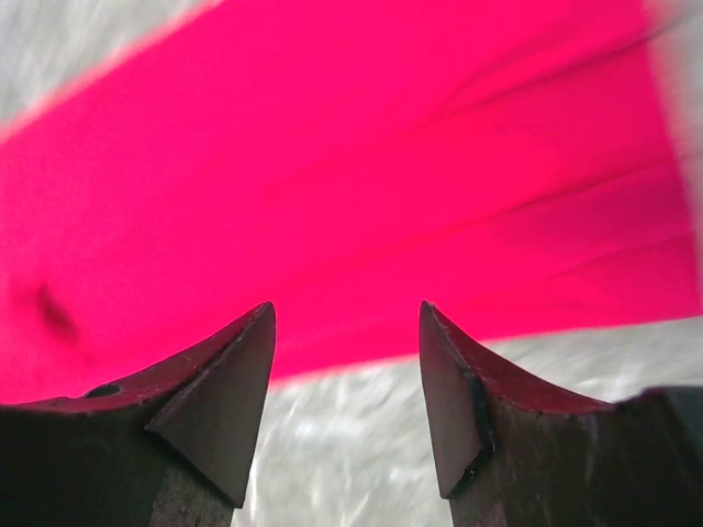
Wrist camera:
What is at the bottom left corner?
A dark gripper finger
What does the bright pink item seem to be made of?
Soft fabric
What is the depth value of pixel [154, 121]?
About 26.7 cm
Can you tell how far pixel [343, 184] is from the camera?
About 24.6 cm
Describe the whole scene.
A bright pink piece of cloth with a few creases lies across a mottled grey surface. Two dark gripper fingers reach in from the bottom corners, with a gap between their tips.
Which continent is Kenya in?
Kenya is in Africa.
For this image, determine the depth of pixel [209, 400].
About 8.8 cm
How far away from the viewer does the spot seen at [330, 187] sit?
About 24.8 cm
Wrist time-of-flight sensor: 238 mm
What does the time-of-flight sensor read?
238 mm
